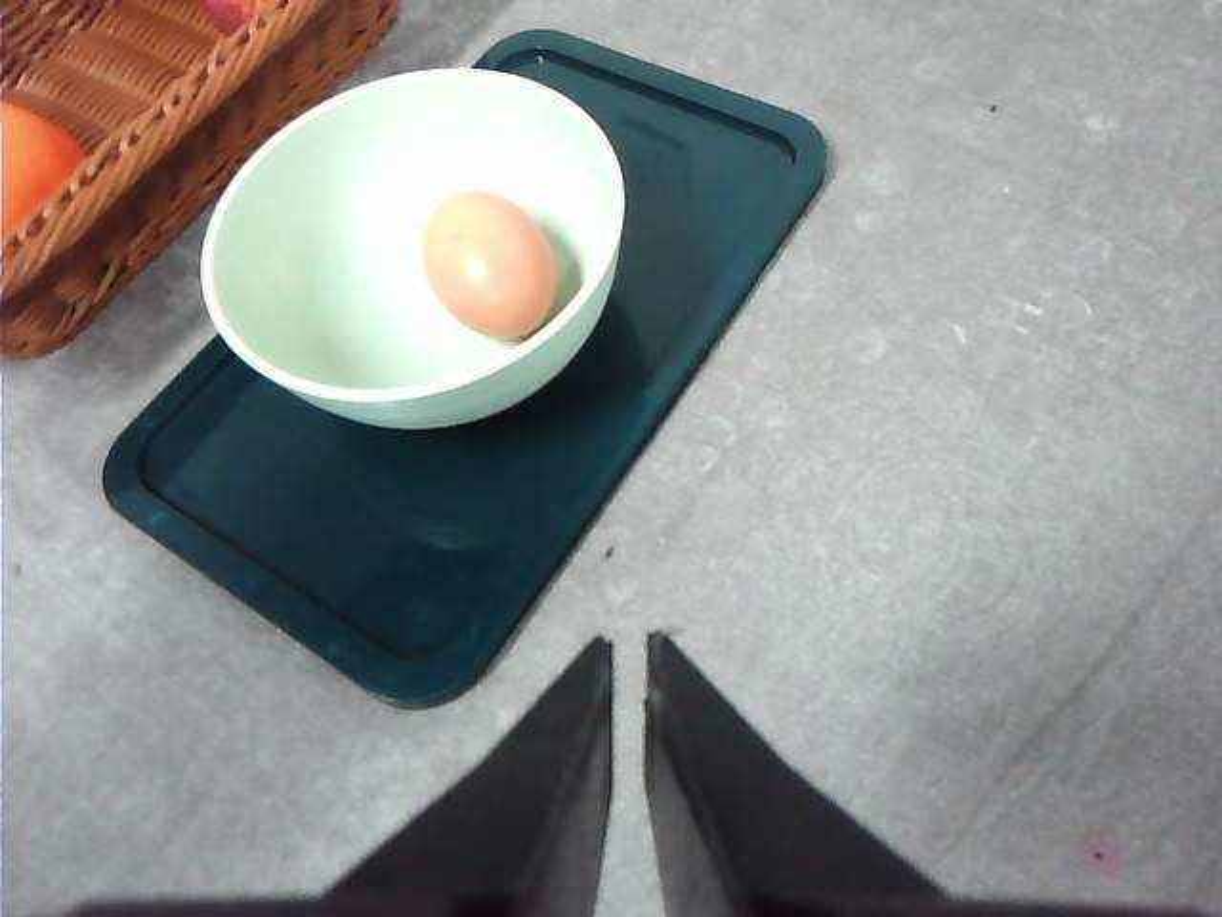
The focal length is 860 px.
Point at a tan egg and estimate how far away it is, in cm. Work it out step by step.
Position in the image: (491, 260)
Edge pixels: (490, 193), (490, 337)
Size in pixels = 337 − 193 = 144 px
Real size ≈ 4.8 cm
Depth = focal length × real size ÷ size in pixels = 860 × 4.8 ÷ 144 = 28.7 cm
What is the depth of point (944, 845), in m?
0.233
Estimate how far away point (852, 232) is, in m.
0.330
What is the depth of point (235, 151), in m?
0.361
